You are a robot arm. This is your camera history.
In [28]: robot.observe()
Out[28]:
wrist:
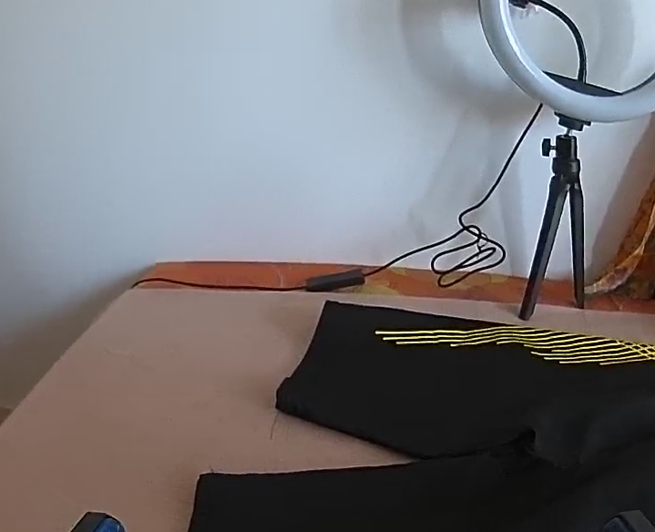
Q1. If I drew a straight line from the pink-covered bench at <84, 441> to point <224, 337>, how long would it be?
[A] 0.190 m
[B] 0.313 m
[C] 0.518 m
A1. A

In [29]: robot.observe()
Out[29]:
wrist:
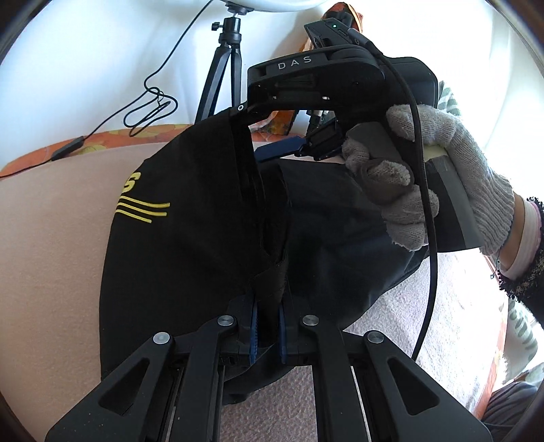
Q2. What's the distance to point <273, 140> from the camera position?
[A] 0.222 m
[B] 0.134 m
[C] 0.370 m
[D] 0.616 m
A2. C

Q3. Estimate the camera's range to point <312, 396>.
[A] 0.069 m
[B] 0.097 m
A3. B

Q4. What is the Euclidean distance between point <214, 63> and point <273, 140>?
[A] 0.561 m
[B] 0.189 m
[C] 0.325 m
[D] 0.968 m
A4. B

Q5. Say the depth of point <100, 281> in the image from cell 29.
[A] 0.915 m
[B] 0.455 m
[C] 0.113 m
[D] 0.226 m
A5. C

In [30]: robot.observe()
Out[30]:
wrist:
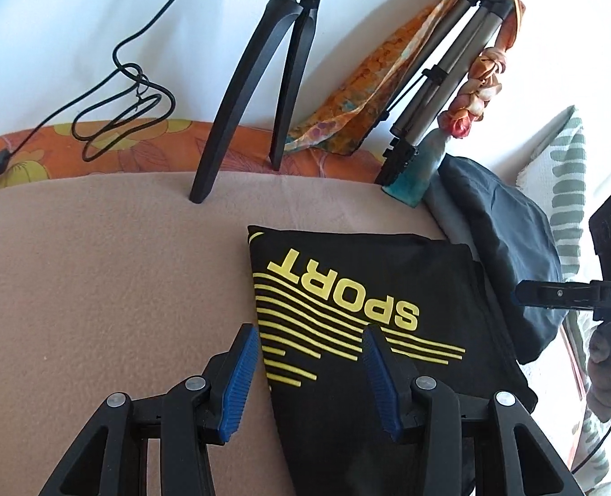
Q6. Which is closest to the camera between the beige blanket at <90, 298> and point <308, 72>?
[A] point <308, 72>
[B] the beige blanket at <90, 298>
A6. B

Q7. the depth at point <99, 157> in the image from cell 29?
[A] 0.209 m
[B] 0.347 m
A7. A

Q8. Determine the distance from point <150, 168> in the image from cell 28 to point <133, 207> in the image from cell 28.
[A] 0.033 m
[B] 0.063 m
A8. B

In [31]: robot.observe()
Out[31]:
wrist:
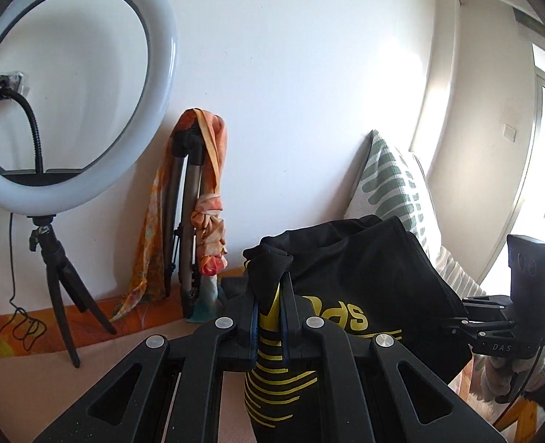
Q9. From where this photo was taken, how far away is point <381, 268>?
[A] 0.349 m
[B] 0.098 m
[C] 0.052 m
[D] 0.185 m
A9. D

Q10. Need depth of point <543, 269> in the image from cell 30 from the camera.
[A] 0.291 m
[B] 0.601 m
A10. A

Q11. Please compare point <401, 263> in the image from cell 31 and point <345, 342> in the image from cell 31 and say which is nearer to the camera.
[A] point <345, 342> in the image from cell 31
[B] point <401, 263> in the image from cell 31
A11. A

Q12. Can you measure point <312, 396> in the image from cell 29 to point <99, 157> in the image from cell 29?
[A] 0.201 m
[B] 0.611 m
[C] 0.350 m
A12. C

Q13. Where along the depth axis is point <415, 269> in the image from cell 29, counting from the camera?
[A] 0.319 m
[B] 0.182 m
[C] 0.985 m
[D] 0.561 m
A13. B

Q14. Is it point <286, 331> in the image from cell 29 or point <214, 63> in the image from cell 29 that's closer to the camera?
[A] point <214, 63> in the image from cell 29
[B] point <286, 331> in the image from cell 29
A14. B

